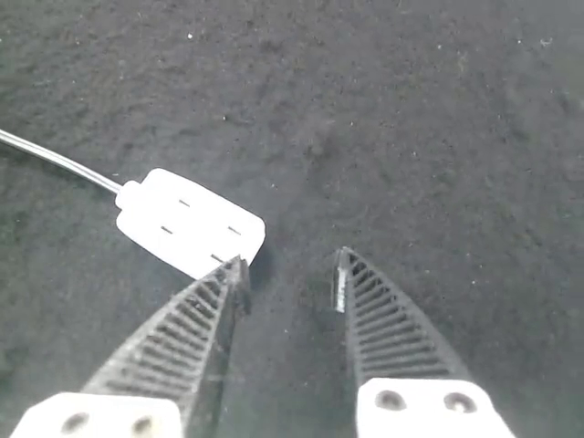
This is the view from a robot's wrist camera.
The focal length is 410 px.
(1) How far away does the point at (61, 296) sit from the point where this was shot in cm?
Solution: Approximately 15.5 centimetres.
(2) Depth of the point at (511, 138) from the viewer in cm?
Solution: Approximately 20.1 centimetres.
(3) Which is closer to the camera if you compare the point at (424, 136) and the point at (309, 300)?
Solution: The point at (309, 300).
